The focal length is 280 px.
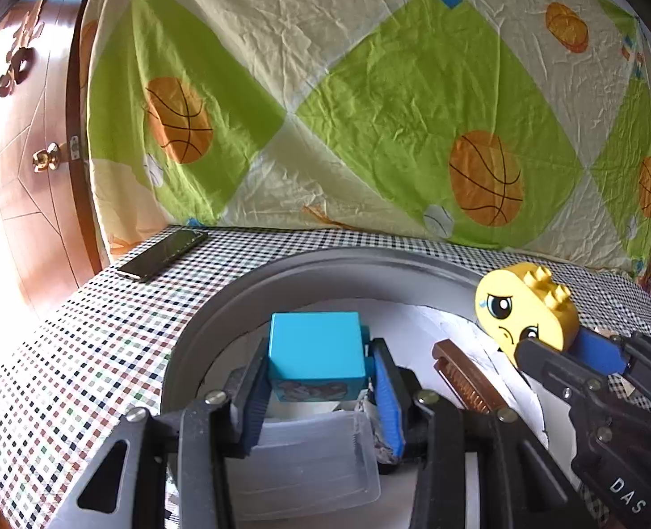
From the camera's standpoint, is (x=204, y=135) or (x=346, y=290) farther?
(x=204, y=135)

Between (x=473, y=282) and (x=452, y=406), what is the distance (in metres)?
0.191

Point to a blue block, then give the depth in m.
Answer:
[315, 349], 0.105 m

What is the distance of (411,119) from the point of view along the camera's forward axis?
34.6 centimetres

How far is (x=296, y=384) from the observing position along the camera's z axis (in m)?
0.099

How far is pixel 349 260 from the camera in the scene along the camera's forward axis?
0.260 metres

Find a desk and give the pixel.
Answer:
[84, 351]

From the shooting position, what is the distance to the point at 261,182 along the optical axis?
1.393 feet

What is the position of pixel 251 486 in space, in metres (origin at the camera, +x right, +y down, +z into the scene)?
(-0.035, 0.106, 0.096)

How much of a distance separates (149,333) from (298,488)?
21.1 centimetres

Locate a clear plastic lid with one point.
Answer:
(307, 463)

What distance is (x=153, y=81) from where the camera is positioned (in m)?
0.317

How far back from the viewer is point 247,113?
14.55 inches

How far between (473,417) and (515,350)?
6.0 cm

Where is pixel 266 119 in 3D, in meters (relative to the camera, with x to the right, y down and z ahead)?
(-0.091, -0.227, 0.378)

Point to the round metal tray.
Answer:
(222, 302)

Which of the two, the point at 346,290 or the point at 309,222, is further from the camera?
the point at 309,222

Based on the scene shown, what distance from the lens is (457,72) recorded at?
0.296 m

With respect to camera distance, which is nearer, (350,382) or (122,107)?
(350,382)

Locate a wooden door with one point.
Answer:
[30,150]

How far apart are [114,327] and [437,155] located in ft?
1.578

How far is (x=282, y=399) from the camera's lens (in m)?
0.110

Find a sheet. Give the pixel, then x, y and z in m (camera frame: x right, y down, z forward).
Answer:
(374,105), at (0.071, -0.228, 0.340)
